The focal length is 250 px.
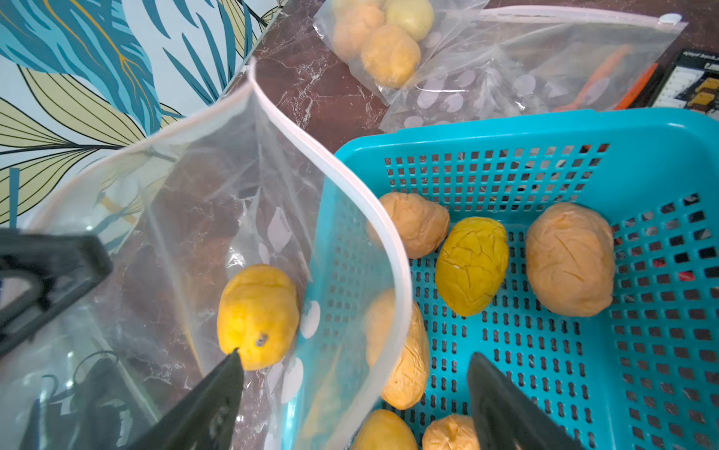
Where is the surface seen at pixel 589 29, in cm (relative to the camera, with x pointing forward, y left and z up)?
(27.2, -25.7, 19.3)

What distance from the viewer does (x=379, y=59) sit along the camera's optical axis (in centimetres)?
33.4

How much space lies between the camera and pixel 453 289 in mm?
220

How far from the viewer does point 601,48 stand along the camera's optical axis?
265 millimetres

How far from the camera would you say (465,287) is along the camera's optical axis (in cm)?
21.5

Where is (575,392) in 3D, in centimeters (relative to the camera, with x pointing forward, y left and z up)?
(20.8, -18.4, -13.1)

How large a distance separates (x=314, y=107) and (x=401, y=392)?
387 millimetres

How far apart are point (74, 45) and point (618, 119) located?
671mm

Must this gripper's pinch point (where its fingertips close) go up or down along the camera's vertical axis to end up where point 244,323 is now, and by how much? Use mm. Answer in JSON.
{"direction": "down", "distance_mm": 21}

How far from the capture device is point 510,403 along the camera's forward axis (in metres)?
0.070

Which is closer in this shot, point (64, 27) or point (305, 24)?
point (64, 27)

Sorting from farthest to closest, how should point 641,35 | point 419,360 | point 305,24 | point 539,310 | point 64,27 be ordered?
point 305,24 → point 64,27 → point 641,35 → point 539,310 → point 419,360

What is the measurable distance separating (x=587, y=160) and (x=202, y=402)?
0.270m

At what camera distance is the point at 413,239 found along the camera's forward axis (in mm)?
234

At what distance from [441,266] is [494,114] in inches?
7.81

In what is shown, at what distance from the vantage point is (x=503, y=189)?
0.234m

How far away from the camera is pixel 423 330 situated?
22.3 cm

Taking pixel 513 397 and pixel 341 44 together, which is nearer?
pixel 513 397

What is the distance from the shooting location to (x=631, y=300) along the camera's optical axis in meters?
0.196

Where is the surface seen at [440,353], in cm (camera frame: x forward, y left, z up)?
(24.5, -8.5, -11.9)

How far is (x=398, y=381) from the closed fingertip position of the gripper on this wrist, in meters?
0.131

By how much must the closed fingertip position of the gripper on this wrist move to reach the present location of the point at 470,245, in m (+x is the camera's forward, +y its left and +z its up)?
(0.128, -0.103, 0.031)

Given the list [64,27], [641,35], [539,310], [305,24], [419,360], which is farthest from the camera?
[305,24]

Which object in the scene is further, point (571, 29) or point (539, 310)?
point (571, 29)

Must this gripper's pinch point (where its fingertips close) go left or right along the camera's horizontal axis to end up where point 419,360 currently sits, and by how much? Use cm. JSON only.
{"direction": "right", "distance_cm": 5.3}

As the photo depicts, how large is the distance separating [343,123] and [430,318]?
28.2 centimetres

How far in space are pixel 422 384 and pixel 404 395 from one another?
0.017 m
